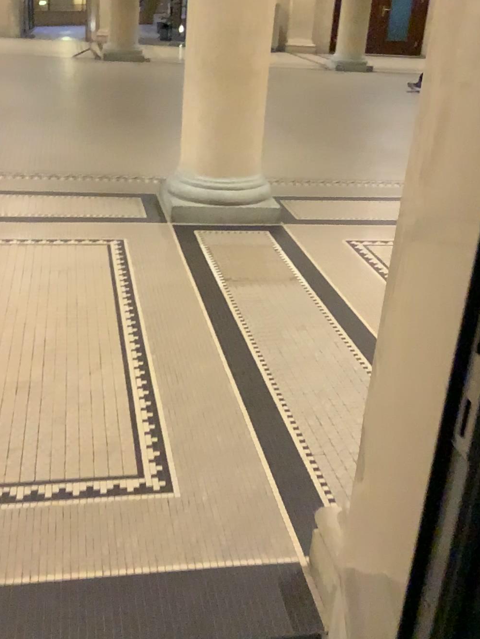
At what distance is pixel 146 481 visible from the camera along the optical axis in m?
2.35

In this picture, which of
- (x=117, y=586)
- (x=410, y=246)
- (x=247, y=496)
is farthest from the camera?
(x=247, y=496)

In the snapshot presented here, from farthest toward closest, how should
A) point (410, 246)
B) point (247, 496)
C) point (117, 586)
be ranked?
1. point (247, 496)
2. point (117, 586)
3. point (410, 246)

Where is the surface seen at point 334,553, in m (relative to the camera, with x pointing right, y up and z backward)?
(0.23, -0.58, -1.91)

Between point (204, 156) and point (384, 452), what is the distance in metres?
3.72

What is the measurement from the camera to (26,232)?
4.49 metres

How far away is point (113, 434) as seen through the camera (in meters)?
2.57

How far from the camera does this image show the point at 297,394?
2.93m

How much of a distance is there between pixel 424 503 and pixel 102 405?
1.91 meters

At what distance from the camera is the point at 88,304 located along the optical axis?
356 centimetres

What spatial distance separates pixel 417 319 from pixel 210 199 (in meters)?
3.87

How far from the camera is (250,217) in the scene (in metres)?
4.95

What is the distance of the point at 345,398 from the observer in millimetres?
2948

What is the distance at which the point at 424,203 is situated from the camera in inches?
46.9

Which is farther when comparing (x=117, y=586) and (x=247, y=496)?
(x=247, y=496)

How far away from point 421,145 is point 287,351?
2.04 m

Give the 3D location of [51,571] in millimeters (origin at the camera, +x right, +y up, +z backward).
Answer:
(-478, -642, -1953)

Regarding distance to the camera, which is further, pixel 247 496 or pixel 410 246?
pixel 247 496

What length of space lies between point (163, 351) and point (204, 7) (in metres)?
2.37

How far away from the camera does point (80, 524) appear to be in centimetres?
213

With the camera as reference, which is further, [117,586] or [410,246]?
[117,586]

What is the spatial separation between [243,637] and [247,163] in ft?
11.7

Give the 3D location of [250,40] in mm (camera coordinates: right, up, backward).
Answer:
(65, 1680, -4603)
